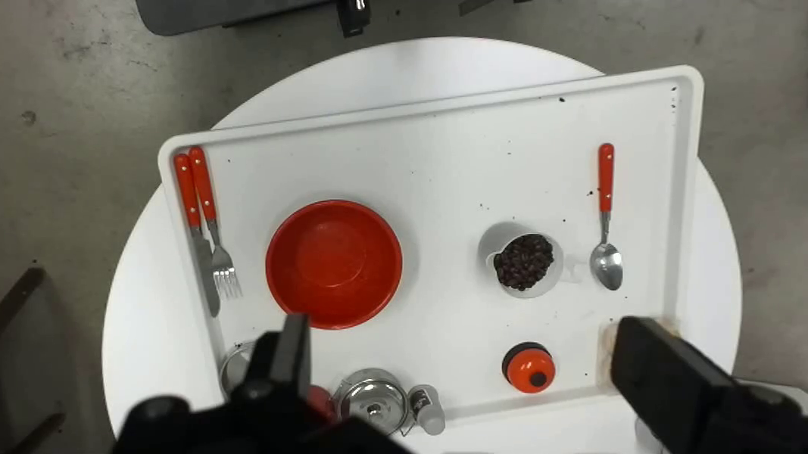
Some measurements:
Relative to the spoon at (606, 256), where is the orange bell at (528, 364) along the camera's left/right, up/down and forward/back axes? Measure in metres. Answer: 0.099 meters left, 0.147 meters down and 0.017 meters forward
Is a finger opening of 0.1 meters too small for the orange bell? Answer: no
